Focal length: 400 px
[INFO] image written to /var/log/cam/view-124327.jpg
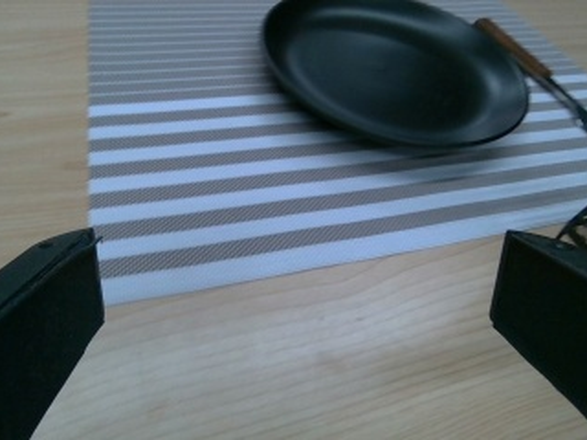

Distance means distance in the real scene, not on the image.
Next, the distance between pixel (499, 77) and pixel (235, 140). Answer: 22.5 centimetres
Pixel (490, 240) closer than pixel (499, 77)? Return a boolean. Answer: True
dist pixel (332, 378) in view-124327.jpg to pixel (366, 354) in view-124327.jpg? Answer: 2.1 centimetres
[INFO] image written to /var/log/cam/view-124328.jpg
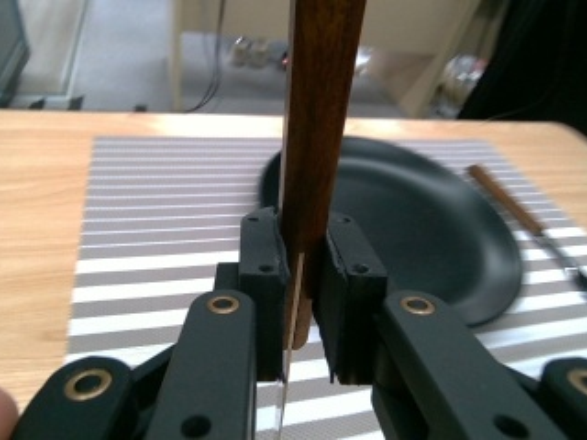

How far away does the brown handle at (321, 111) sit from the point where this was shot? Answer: 7.2 centimetres
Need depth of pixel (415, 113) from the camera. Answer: 204.2 centimetres
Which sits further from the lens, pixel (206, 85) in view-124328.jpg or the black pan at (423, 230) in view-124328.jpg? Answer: Pixel (206, 85) in view-124328.jpg
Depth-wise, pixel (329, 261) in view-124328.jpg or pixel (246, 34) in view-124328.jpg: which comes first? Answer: Pixel (329, 261) in view-124328.jpg
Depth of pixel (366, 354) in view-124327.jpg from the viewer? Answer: 19.5 centimetres
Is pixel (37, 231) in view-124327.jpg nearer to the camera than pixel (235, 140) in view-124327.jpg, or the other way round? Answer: Pixel (37, 231) in view-124327.jpg
